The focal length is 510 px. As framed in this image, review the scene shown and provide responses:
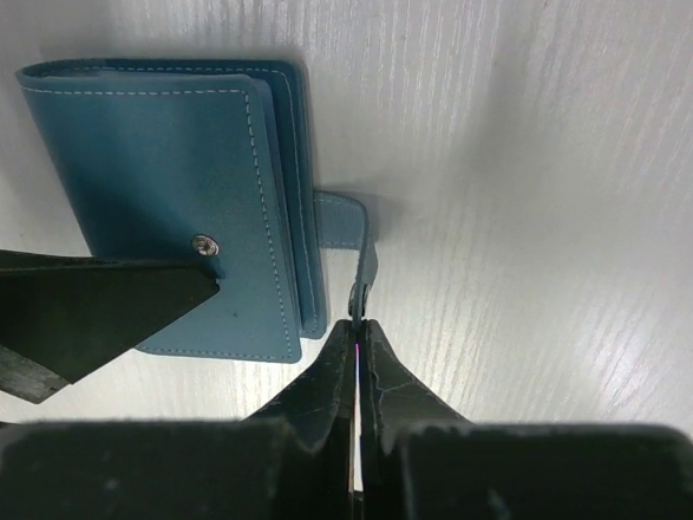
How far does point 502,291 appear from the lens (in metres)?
0.175

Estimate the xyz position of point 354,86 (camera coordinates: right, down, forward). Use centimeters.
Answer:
(0.2, -4.8, 14.3)

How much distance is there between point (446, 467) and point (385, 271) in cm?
14.7

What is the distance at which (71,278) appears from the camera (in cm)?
14.7

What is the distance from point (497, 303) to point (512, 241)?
2.6 cm

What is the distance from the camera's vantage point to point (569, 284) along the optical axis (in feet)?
0.552

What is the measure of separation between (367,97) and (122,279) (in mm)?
90

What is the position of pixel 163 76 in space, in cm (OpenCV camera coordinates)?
(-4.7, -4.7, 13.3)

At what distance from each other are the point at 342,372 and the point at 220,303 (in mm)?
88

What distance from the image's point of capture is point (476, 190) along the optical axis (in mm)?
155

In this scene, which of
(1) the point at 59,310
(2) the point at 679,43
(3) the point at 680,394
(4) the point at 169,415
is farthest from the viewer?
(4) the point at 169,415

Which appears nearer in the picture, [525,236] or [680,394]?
[525,236]

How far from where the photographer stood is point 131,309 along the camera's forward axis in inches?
6.32

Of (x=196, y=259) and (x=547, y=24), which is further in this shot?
(x=196, y=259)

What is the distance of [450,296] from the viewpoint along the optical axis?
180 millimetres

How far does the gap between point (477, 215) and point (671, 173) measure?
55mm

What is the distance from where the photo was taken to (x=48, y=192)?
0.185 meters

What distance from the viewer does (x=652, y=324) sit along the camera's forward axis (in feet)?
0.562

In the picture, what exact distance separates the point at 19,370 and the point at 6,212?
0.067 metres

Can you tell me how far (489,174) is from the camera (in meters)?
0.151

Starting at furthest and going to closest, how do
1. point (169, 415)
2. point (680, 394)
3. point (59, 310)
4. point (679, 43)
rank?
point (169, 415) → point (680, 394) → point (59, 310) → point (679, 43)

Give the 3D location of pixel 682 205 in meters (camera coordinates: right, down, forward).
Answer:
(0.098, -0.016, 0.145)

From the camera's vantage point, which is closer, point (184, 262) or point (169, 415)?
point (184, 262)
